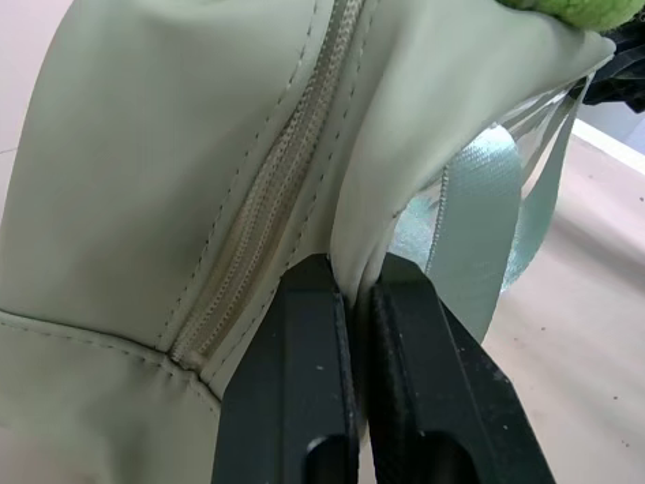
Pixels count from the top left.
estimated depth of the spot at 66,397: 11.9 cm.
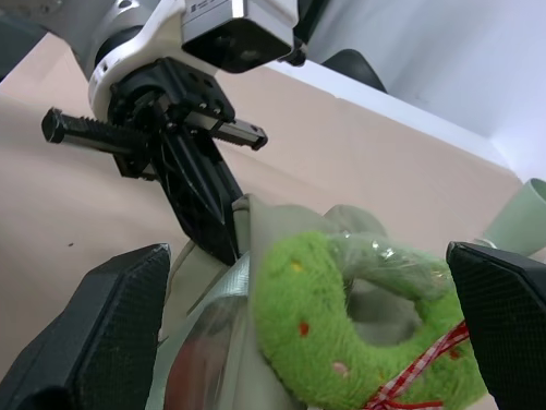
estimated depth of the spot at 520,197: 48.9 cm.
